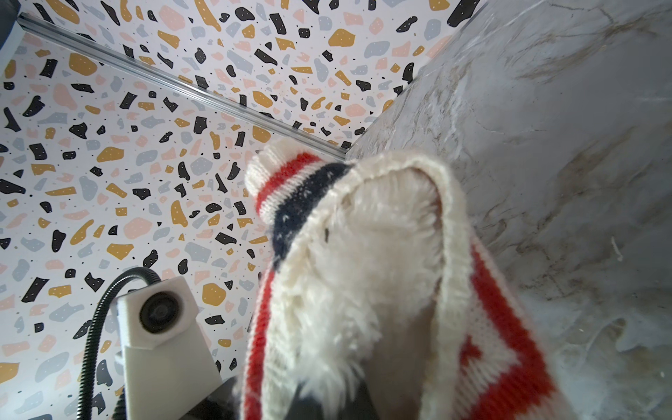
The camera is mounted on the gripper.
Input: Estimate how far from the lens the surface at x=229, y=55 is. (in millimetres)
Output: That's 634 mm.
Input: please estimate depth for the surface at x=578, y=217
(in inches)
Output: That's 8.1 in.
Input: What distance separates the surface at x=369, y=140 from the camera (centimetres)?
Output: The depth is 69.1 cm.
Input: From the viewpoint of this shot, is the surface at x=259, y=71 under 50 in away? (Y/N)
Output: Y
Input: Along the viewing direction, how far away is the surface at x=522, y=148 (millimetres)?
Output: Somewhere near 269 mm.
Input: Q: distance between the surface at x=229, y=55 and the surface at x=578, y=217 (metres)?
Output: It's about 0.757 m.
